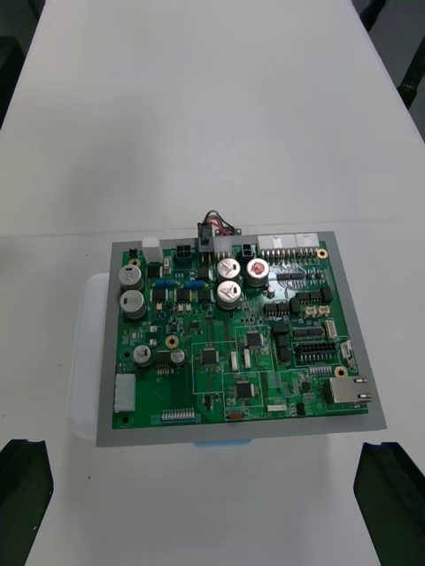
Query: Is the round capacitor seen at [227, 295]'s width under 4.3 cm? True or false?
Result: True
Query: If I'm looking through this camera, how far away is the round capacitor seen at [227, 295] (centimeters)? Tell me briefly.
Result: Somewhere near 25.4 cm.
